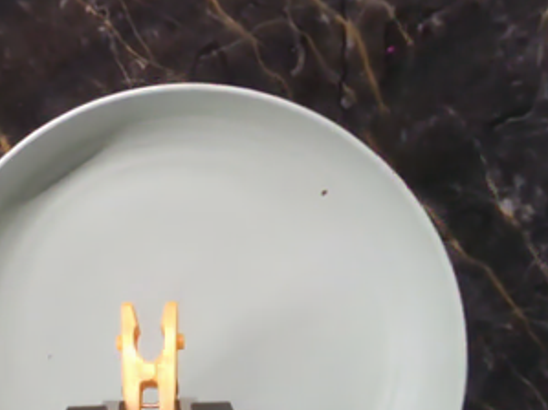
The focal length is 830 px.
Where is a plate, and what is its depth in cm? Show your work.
Position in the image: (191, 196)
Edge pixels: (186, 84), (190, 396)
Span in the image = √((190 − 186)² + (396 − 84)²) = 312 px
Actual span ≈ 12.1 cm
Depth = focal length × actual span / span in the image = 830 × 12.1 / 312 = 32.2 cm
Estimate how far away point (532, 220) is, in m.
0.327
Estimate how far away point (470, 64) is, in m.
0.325
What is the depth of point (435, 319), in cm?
30.5
